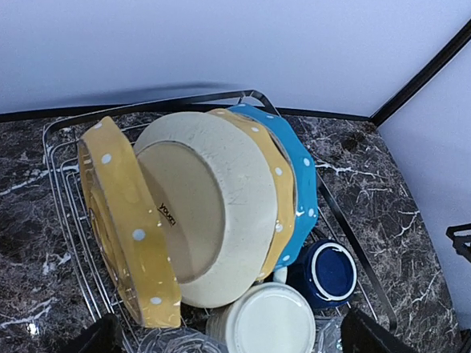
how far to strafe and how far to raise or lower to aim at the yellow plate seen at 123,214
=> Left 6.2 cm, up 1.0 cm.
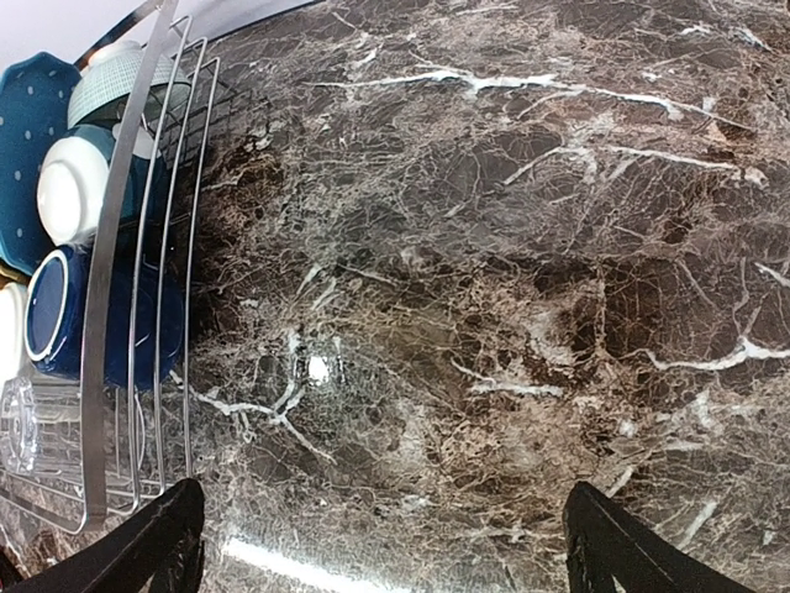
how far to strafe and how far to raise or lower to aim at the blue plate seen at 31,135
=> Left 26.9 cm, up 10.0 cm.
